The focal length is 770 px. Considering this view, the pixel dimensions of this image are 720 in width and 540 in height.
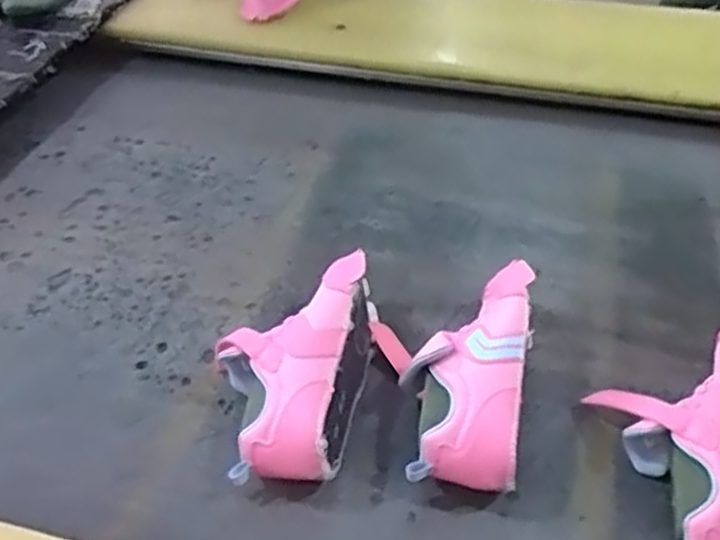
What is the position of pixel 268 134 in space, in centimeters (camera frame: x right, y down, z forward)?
(-12.0, -17.7, 101.3)

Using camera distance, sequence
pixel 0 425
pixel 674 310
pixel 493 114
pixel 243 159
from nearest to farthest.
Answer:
1. pixel 0 425
2. pixel 674 310
3. pixel 243 159
4. pixel 493 114

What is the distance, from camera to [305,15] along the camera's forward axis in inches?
45.21

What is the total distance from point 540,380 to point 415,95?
0.545 metres

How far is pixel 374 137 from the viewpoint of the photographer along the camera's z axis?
101.2 centimetres

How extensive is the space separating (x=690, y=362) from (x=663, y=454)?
0.124 m

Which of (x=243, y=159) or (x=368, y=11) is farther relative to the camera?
(x=368, y=11)

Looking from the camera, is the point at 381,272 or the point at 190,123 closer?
the point at 381,272

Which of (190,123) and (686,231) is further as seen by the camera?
(190,123)

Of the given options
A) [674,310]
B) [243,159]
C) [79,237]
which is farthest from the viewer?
[243,159]

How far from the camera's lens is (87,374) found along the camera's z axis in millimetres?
722

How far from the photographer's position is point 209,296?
0.795 m

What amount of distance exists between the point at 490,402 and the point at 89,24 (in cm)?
84.6

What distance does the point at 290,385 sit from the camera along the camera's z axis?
62.4 centimetres

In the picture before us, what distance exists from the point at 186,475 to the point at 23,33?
30.20 inches

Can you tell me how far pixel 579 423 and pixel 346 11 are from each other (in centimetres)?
73.6

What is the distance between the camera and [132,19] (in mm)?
1152

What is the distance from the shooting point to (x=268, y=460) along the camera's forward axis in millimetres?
606

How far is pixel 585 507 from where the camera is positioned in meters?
0.613

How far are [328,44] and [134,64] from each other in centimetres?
28.5

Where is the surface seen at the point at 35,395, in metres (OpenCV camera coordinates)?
(-0.295, 0.114, 0.701)

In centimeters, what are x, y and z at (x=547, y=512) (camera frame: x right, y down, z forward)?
(14.8, 19.1, 60.9)

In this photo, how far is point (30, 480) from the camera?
2.097 ft
